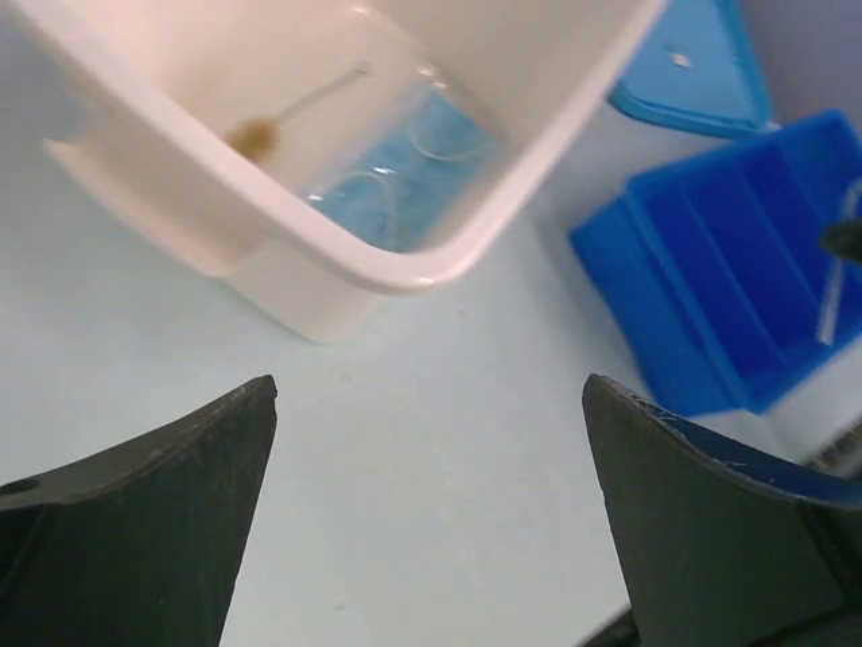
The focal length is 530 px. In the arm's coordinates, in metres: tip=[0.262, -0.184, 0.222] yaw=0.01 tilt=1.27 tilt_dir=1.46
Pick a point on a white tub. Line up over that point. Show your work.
White tub: at (166, 70)
Going straight down, the gripper lands at: (318, 466)
Gap right in the image ≈ -0.120 m
Gap up in the image ≈ 0.227 m
Image right, in the arm's axes = (cos(yaw), sin(yaw)) = (cos(0.01), sin(0.01)) = (1.000, 0.010)
Image up, in the arm's axes = (-sin(yaw), cos(yaw)) = (-0.010, 1.000)
Move = gap right × image right + gap up × image up = -0.120 × (1.000, 0.010) + 0.227 × (-0.010, 1.000) = (-0.122, 0.226) m
New position = tip + move = (0.262, -0.184) + (-0.122, 0.226) = (0.140, 0.042) m
Length of the move = √((-0.122)² + 0.226²) = 0.257 m
Already lined up (within 0.02 m)? 0.257 ≥ 0.02, so no
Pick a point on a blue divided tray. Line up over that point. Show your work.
Blue divided tray: at (707, 266)
Going straight down, the gripper lands at: (318, 466)
Gap right in the image ≈ 0.310 m
Gap up in the image ≈ 0.171 m
Image right, in the arm's axes = (cos(yaw), sin(yaw)) = (cos(0.01), sin(0.01)) = (1.000, 0.010)
Image up, in the arm's axes = (-sin(yaw), cos(yaw)) = (-0.010, 1.000)
Move = gap right × image right + gap up × image up = 0.310 × (1.000, 0.010) + 0.171 × (-0.010, 1.000) = (0.308, 0.174) m
New position = tip + move = (0.262, -0.184) + (0.308, 0.174) = (0.570, -0.010) m
Length of the move = √(0.308² + 0.174²) = 0.354 m
Already lined up (within 0.02 m)? 0.354 ≥ 0.02, so no
